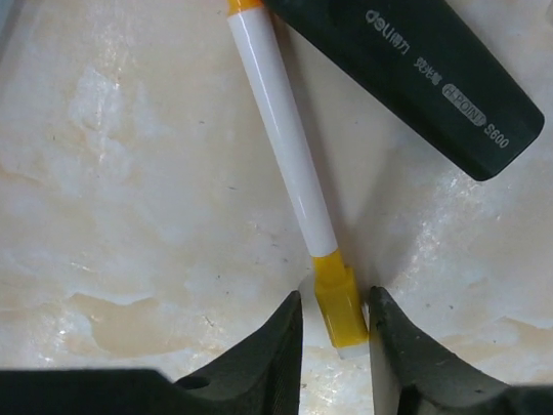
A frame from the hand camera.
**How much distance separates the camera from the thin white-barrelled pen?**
11.6 cm.

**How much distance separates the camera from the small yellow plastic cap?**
14.1 cm.

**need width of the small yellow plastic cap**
1.3 cm.

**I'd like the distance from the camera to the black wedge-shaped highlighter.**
10.3 cm.

